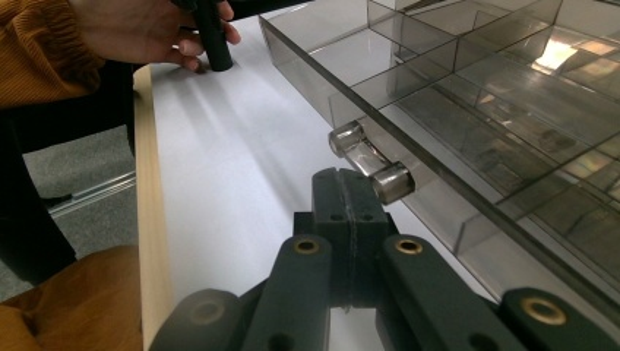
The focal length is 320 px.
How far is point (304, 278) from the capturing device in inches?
2.37

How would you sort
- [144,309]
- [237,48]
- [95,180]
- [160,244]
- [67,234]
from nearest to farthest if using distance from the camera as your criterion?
[144,309] < [160,244] < [237,48] < [67,234] < [95,180]

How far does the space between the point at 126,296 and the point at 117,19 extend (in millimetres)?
262

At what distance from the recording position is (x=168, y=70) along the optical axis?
0.355 meters

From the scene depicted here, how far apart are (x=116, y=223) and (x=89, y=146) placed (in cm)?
57.8

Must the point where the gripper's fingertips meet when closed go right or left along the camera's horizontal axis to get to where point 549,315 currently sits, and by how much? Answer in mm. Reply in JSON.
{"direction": "right", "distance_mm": 30}

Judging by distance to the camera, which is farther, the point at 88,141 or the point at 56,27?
the point at 88,141

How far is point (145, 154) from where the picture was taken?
28.3cm

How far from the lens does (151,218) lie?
22.9 centimetres

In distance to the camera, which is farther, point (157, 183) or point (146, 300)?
point (157, 183)

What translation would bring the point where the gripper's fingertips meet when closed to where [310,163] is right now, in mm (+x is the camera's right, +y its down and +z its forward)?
(-8, -15, 109)

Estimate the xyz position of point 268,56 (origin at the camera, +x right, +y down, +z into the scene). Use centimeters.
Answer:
(-4.5, -12.9, 34.5)

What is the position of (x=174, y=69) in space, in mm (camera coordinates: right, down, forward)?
(-151, -118, 355)

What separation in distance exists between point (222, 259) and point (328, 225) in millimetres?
117

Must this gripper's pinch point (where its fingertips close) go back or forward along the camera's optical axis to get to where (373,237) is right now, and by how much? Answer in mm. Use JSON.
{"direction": "back", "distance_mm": 35}

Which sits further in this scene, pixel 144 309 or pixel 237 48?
pixel 237 48

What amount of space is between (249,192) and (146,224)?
0.082 m

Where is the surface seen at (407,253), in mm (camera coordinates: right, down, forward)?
(20, 16, 66)

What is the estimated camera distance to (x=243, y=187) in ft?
0.702

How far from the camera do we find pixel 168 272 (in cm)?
17.7

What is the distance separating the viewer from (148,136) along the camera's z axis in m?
0.300

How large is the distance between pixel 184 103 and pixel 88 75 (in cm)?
10.2

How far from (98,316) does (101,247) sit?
3.041 ft

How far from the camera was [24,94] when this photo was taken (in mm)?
256

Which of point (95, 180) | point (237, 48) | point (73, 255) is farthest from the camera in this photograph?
point (95, 180)

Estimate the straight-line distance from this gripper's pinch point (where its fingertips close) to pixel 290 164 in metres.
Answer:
0.114

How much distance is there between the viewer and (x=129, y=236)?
108.6cm
